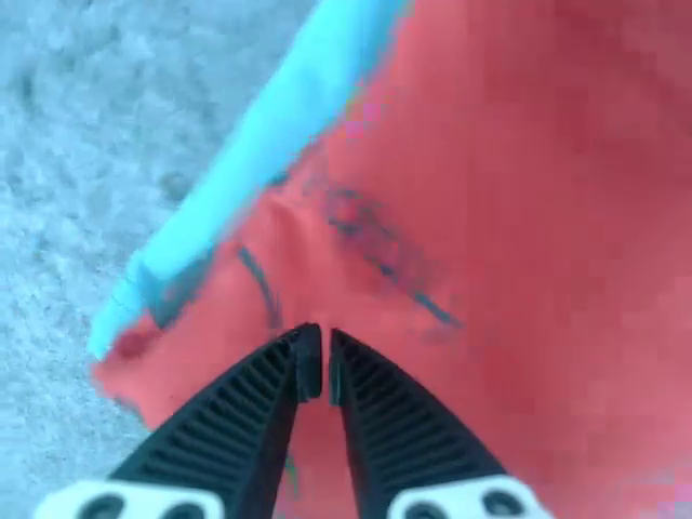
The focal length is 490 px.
Q1. I need to know which is nearer the camera, the surface at (152, 102) or the surface at (239, 488).
A1. The surface at (239, 488) is nearer.

Q2. Work out which of the surface at (103, 154) and the surface at (168, 441) is closer to the camera.
A2. The surface at (168, 441), I think.

Q3. Compute the depth of the surface at (115, 211) in camera coordinates. Roughly is fine.
A3. It's about 17 cm away.

Q4. At what distance from the camera does the surface at (237, 159) appear? Roughly is fine.
A4. That's 16 cm.

Q5. What's the depth to the surface at (14, 315)? Roughly is fine.
A5. Around 19 cm.

Q6. Next, the distance between the surface at (152, 102) and the surface at (168, 441). Roughly is fine.
A6. About 11 cm, straight-line.

Q7. The surface at (237, 159) from the surface at (103, 154), distance? Roughly is fine.
A7. Close to 4 cm.

